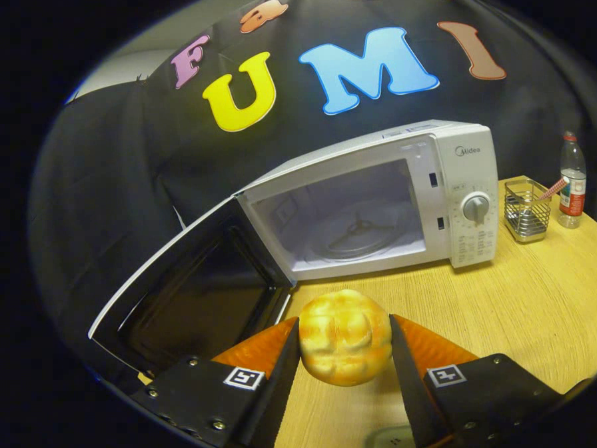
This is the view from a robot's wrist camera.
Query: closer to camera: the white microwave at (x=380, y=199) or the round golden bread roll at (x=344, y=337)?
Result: the round golden bread roll
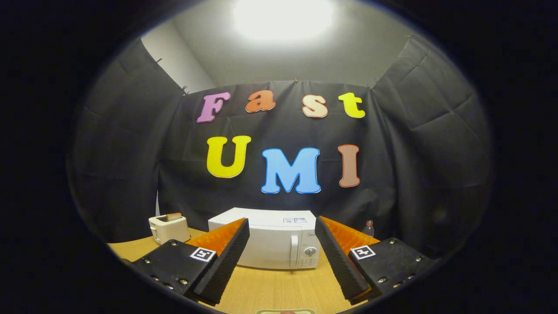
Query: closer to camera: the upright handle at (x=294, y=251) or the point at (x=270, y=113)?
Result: the upright handle at (x=294, y=251)
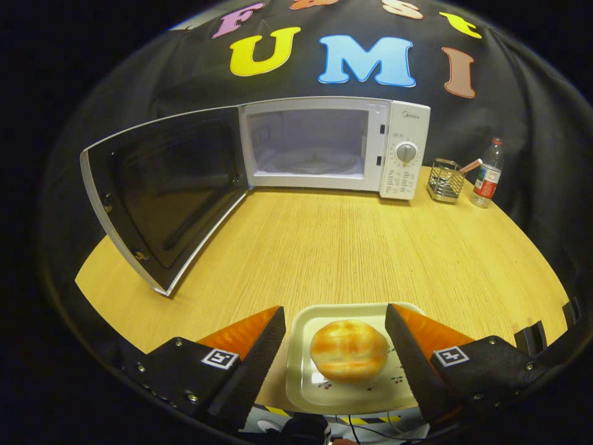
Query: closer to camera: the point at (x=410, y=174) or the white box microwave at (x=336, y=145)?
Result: the point at (x=410, y=174)
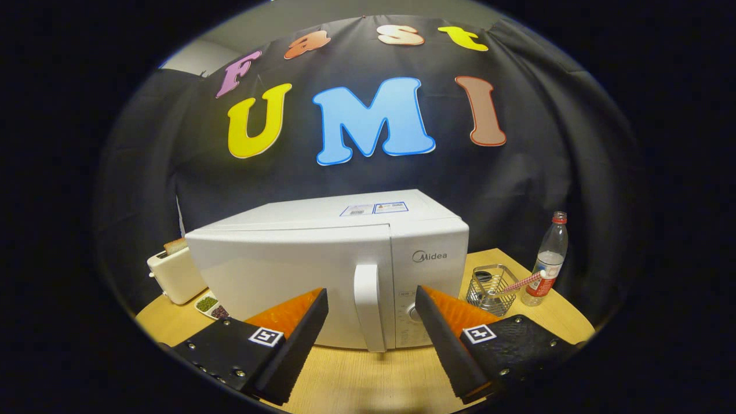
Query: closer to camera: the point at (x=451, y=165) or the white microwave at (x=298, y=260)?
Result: the white microwave at (x=298, y=260)
